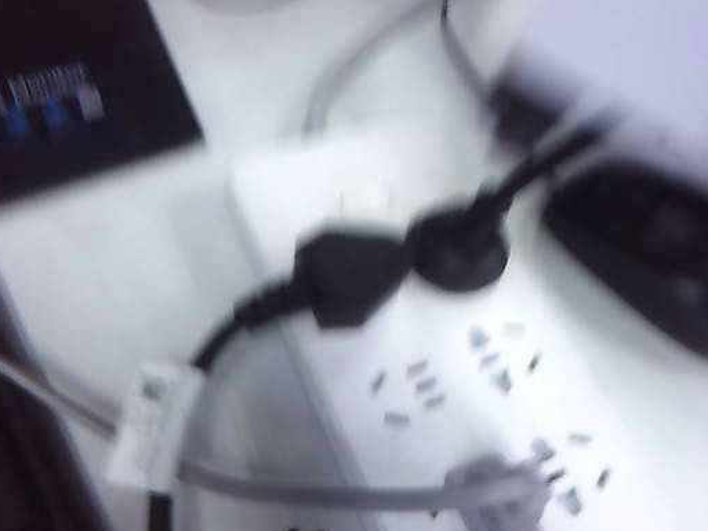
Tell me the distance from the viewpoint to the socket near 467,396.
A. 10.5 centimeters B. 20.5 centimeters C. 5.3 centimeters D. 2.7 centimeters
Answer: B. 20.5 centimeters
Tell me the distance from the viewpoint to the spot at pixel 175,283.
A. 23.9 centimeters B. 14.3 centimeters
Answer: A. 23.9 centimeters
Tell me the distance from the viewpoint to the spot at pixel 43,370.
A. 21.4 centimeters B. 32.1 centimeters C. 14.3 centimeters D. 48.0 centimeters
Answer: A. 21.4 centimeters
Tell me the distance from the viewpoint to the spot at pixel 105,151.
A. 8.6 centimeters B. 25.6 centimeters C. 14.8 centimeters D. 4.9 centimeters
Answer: B. 25.6 centimeters
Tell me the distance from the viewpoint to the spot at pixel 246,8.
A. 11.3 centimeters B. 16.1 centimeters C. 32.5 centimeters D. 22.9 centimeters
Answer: C. 32.5 centimeters
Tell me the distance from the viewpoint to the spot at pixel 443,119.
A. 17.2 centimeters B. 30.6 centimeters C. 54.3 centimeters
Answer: B. 30.6 centimeters
